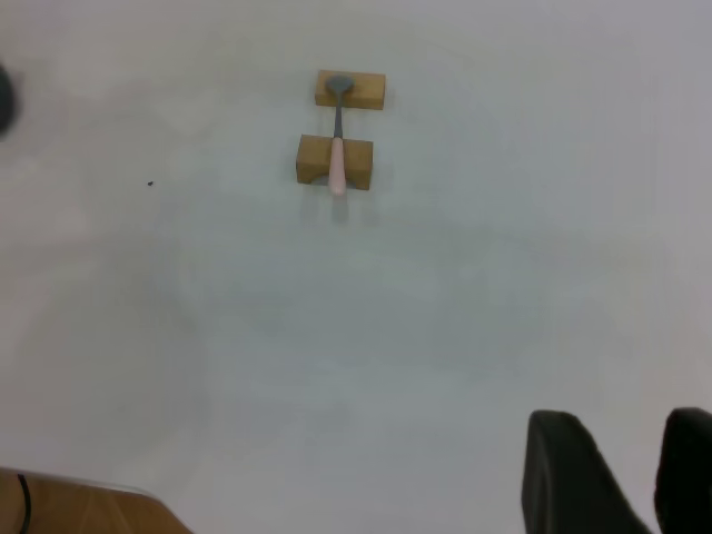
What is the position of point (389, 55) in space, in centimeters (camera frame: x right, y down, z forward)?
(3.1, -17.3, 53.9)

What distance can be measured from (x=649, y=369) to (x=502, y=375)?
9.1 cm

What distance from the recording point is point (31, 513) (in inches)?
14.68

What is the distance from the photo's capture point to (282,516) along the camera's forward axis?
0.374 metres

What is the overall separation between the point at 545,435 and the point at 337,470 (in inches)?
11.44

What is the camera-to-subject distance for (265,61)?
20.99 inches

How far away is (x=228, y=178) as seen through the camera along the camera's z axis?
0.482 metres

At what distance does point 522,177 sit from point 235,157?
207 millimetres

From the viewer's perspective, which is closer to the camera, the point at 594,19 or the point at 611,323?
the point at 611,323

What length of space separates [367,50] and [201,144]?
15.4 cm

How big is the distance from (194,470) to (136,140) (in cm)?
24.5

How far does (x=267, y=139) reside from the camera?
49.8 cm

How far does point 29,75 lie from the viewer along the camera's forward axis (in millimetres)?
519

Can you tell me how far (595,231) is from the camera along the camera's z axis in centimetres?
46.6

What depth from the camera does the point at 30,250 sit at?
451 mm

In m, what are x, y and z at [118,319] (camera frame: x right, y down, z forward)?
(-0.146, 0.029, 0.429)

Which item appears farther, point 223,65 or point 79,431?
point 223,65

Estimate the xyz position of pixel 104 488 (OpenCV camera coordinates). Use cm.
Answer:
(-13.7, 12.0, 38.0)

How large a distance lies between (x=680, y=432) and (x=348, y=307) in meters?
0.320

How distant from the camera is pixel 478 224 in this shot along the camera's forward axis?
1.530ft

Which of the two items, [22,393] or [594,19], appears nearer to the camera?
[22,393]
